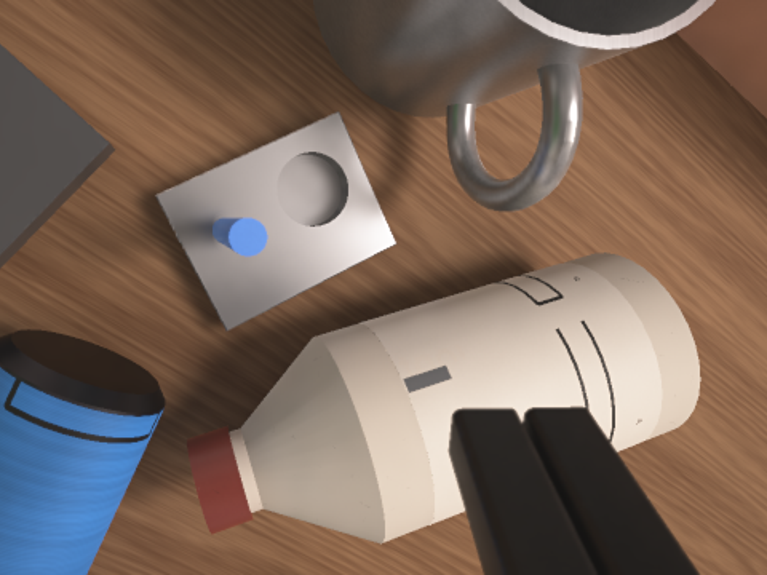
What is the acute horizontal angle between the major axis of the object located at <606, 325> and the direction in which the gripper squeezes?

13°

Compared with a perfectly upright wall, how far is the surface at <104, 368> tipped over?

0°

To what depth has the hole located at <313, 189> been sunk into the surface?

9 mm

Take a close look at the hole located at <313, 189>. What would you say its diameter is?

26 mm

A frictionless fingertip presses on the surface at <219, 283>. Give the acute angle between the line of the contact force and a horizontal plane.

90°

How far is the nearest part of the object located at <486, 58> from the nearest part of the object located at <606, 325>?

27 mm

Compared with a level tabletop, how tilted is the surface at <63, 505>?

23°

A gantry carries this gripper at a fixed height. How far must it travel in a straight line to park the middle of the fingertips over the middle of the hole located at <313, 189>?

45 mm

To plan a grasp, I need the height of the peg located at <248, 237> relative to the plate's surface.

68 mm

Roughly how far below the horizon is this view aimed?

69°

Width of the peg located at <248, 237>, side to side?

9 mm

